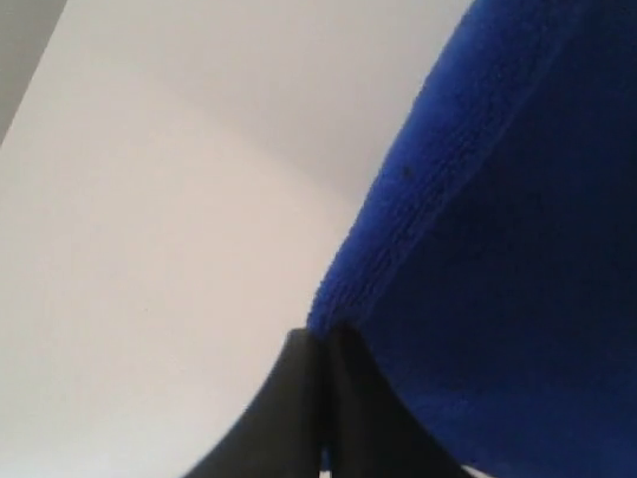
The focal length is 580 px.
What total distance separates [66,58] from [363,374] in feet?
1.100

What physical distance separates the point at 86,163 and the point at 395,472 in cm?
30.7

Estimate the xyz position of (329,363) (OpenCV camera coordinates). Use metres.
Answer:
(0.002, 0.021, 0.100)

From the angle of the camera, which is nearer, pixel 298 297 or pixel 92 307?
pixel 298 297

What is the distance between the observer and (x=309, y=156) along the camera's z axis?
0.255 metres

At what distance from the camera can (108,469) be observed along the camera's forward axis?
29.2 cm

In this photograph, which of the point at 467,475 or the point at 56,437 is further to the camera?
the point at 56,437

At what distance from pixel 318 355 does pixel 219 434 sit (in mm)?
176

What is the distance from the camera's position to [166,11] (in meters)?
0.317

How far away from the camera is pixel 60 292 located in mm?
330

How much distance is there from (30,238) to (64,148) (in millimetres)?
58

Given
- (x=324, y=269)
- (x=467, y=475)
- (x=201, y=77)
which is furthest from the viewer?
(x=201, y=77)

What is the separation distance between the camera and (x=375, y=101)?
242 millimetres

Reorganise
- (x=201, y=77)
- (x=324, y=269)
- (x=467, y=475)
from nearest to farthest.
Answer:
(x=467, y=475), (x=324, y=269), (x=201, y=77)

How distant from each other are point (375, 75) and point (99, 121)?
0.572 ft

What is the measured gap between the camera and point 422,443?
3.06 inches

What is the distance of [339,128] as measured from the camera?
249mm

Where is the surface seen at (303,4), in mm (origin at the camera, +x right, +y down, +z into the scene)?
(-7, -109, 268)

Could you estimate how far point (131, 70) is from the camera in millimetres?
325

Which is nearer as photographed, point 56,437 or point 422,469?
point 422,469

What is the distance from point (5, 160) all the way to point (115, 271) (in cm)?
13.4

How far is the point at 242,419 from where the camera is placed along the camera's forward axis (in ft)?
0.275

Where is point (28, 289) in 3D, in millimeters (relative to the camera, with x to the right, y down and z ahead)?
(-170, 29, 345)
